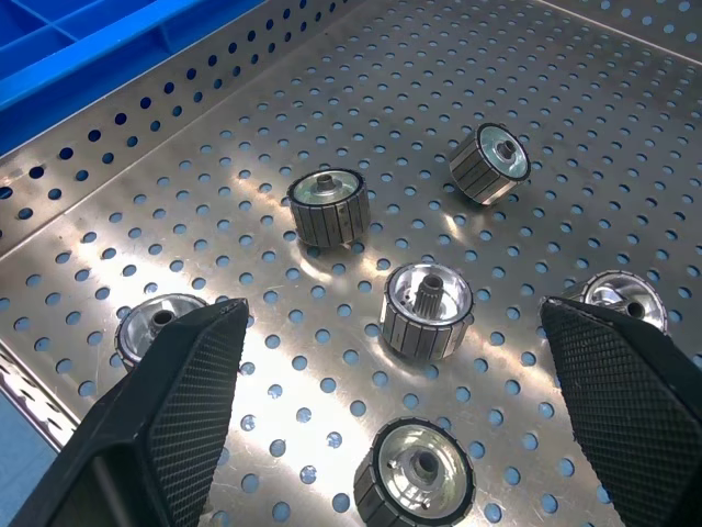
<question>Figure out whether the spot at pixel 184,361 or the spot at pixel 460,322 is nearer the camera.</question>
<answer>spot at pixel 184,361</answer>
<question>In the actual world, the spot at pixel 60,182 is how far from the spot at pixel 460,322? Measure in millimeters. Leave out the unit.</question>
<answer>203</answer>
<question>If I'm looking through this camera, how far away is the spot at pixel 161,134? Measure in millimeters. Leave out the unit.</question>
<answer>252</answer>
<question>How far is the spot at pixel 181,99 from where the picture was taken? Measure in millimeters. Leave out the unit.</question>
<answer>250</answer>
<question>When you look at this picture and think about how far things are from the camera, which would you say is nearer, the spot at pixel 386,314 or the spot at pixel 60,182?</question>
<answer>spot at pixel 386,314</answer>
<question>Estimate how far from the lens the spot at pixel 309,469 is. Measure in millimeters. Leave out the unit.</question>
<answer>170</answer>
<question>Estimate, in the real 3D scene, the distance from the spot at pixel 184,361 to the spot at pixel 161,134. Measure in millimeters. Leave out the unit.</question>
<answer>222</answer>
